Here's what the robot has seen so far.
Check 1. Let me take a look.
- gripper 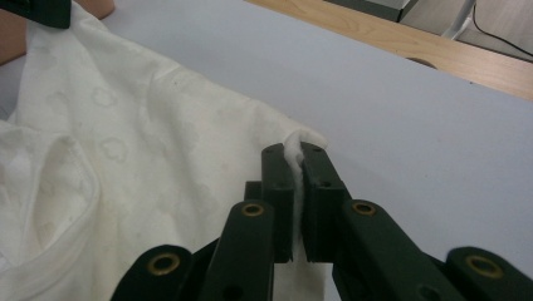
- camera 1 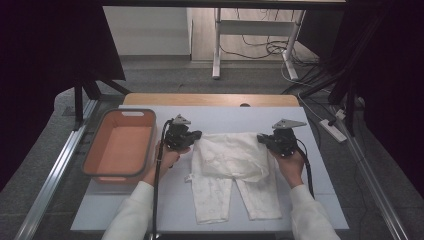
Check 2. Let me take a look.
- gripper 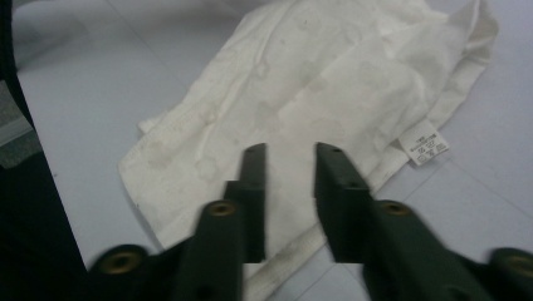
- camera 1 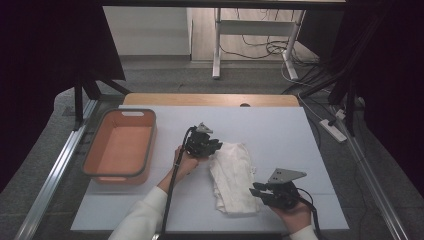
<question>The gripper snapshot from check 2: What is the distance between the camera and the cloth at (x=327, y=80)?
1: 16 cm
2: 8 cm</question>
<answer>1</answer>
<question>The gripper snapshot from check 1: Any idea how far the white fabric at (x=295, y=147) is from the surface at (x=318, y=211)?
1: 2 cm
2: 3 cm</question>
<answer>2</answer>
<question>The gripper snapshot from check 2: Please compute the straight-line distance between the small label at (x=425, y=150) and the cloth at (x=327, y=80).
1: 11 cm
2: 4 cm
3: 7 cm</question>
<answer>3</answer>
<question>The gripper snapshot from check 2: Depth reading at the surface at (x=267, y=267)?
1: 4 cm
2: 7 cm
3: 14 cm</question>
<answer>3</answer>
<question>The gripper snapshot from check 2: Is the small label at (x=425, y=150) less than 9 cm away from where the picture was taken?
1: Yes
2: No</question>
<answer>2</answer>
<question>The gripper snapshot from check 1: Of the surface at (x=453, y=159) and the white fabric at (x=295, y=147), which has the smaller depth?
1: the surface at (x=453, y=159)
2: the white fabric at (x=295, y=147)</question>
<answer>2</answer>
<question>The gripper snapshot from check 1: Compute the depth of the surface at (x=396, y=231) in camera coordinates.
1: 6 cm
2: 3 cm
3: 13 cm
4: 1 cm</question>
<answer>1</answer>
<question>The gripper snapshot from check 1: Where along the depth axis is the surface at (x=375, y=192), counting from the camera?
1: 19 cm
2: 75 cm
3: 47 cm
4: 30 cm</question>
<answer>1</answer>
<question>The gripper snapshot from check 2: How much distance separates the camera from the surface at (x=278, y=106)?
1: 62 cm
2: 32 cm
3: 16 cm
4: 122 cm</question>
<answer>3</answer>
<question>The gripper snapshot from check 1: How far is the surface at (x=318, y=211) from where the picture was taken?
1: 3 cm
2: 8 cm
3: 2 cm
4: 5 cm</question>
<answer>2</answer>
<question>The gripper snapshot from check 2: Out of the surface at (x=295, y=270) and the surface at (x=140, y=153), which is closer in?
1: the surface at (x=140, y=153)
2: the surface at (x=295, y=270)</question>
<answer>2</answer>
